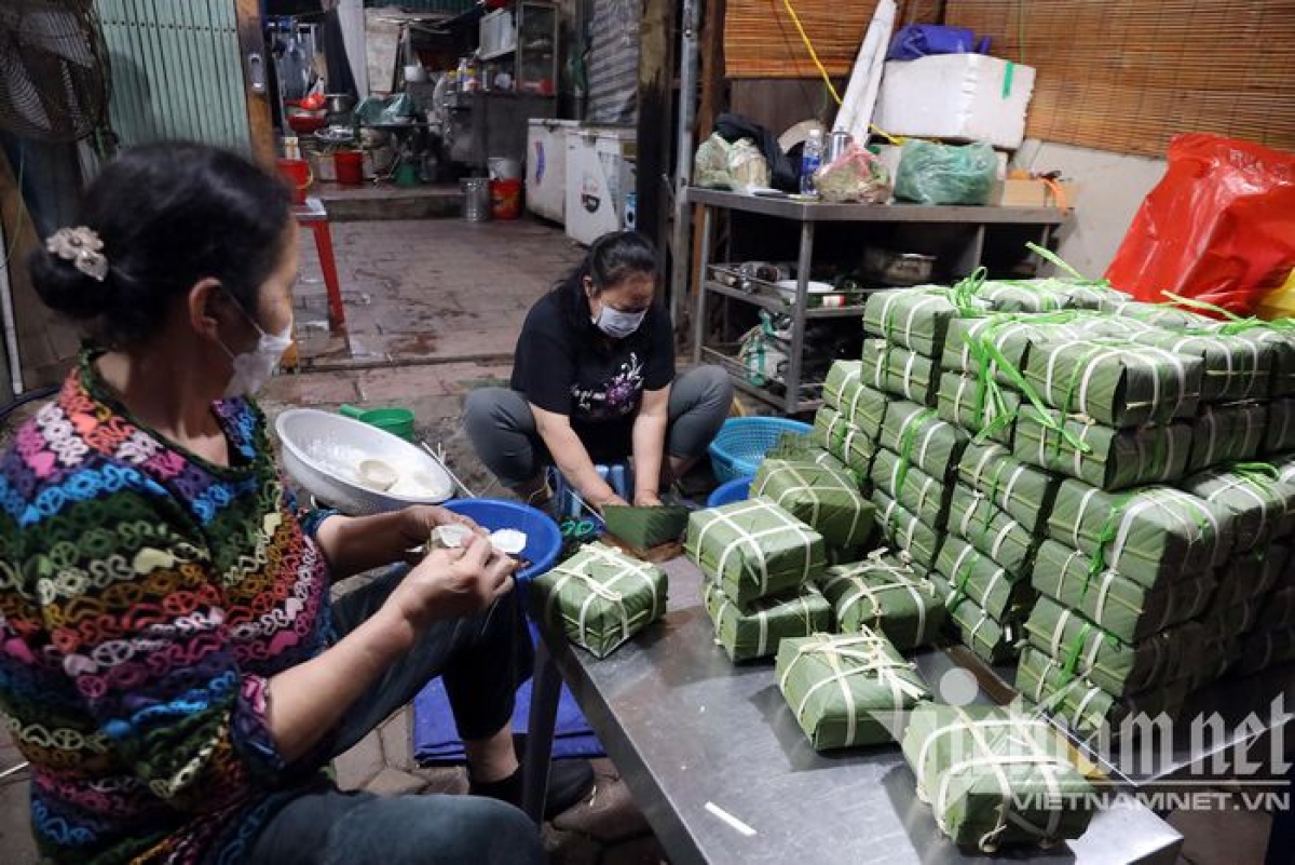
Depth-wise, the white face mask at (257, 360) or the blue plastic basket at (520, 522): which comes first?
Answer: white face mask
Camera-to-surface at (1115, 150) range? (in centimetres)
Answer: 275.3
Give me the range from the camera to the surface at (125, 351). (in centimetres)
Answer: 102.5
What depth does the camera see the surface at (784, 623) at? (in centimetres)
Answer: 123.6
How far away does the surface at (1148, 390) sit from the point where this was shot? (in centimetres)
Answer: 113.1
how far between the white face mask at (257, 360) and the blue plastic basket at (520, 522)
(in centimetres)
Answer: 97.8
